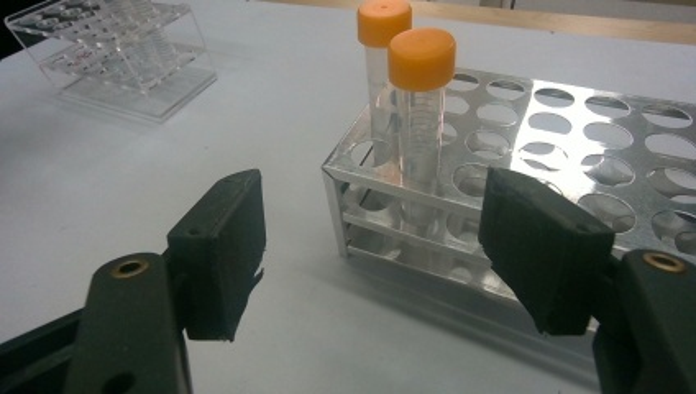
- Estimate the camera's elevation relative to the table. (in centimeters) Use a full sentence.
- The camera is 18.2 centimetres above the table.
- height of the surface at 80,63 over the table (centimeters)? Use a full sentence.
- Measured up from the table, the surface at 80,63 is at 3.1 centimetres.
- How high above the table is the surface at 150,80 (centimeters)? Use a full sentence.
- The surface at 150,80 is 2.7 centimetres above the table.
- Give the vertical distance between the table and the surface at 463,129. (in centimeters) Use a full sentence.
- The surface at 463,129 is 7.4 centimetres above the table.
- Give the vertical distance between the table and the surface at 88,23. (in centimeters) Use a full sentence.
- Relative to the table, the height of the surface at 88,23 is 6.9 centimetres.
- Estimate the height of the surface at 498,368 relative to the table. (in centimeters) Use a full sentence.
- The surface at 498,368 is 0.0 centimetres above the table.
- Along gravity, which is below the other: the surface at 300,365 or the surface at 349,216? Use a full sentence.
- The one that's lower is the surface at 300,365.
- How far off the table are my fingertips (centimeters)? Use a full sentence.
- The tool tip's height over the table is 9.3 centimetres.
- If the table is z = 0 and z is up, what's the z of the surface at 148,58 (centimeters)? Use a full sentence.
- Relative to the table, the height of the surface at 148,58 is 3.6 centimetres.
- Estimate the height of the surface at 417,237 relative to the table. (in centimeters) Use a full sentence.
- Relative to the table, the height of the surface at 417,237 is 4.0 centimetres.
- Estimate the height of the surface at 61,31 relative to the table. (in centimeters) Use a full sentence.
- The surface at 61,31 is 6.8 centimetres above the table.
